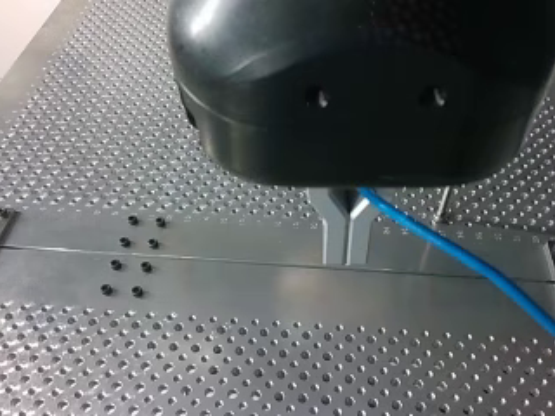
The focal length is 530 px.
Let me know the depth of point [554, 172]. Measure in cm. ~62cm
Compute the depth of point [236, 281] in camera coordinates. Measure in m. ~0.53m
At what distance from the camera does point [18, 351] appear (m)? ~0.49m
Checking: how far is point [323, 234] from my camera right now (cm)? ~57cm
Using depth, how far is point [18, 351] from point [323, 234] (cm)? ~31cm
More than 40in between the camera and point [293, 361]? no
